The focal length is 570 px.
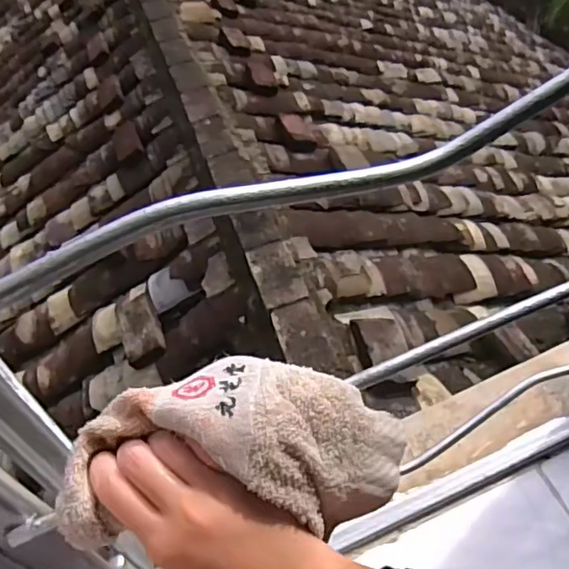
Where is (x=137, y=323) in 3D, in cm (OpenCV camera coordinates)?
(-50.4, 13.4, 196.9)

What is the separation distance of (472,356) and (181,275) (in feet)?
3.360

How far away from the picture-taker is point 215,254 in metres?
1.974

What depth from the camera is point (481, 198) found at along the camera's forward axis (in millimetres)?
2698

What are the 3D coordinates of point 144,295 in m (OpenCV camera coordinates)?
(-0.501, 0.041, 2.054)

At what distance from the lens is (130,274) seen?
230.0 centimetres

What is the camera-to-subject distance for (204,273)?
197.2 cm

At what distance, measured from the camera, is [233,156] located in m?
2.086

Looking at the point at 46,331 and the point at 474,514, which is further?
the point at 46,331

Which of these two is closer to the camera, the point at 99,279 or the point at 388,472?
the point at 388,472

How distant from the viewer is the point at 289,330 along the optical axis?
153.9cm

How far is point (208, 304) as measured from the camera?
185.7cm

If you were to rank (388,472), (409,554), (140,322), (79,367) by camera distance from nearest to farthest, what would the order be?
(388,472) < (409,554) < (140,322) < (79,367)

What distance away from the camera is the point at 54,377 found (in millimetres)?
2213

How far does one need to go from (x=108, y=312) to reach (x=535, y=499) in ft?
6.041

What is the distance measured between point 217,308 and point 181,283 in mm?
251

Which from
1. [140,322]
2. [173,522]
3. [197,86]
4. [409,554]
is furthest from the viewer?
[197,86]

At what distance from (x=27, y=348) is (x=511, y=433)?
7.452ft

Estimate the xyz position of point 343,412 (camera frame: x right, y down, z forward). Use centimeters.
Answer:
(3.1, 6.8, 30.1)

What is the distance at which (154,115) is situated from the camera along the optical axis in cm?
275.0

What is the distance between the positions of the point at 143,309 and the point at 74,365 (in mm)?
451

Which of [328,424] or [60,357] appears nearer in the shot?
[328,424]

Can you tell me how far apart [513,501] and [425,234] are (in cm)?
182.6
